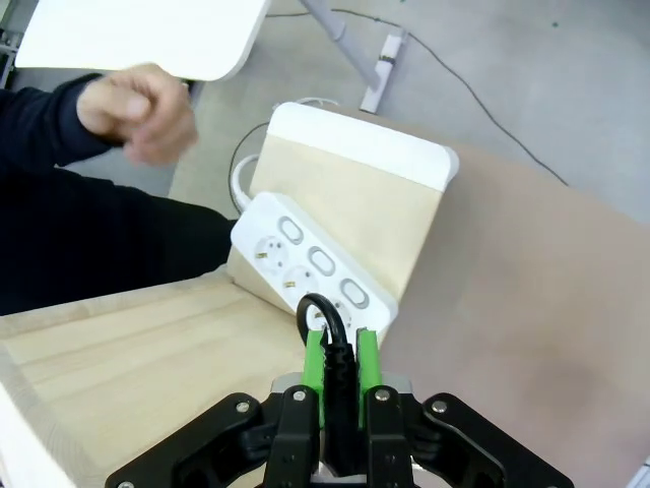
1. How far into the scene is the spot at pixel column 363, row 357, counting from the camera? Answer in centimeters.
12.5
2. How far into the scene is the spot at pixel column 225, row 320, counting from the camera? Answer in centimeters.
32.6
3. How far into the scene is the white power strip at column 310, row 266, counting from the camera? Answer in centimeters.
34.4
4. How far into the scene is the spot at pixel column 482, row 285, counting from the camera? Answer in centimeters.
36.7
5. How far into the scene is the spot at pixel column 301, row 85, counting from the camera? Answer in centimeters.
148.1
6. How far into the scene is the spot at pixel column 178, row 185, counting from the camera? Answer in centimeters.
178.0
